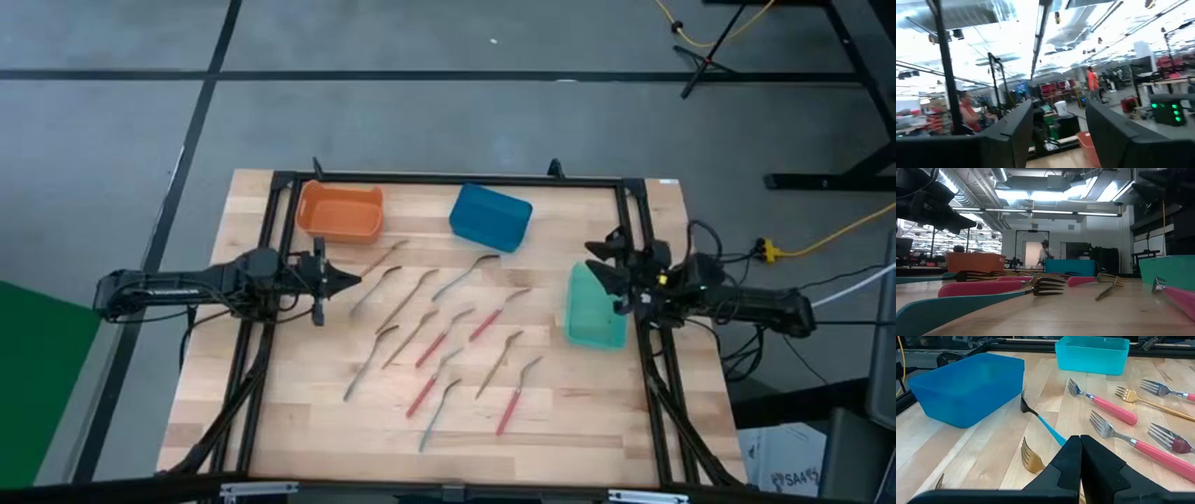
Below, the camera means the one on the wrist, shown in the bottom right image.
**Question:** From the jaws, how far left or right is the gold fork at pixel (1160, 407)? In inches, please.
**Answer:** Right: 7.2 in.

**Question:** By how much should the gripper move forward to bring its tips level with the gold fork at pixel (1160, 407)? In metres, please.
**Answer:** 0.301 m.

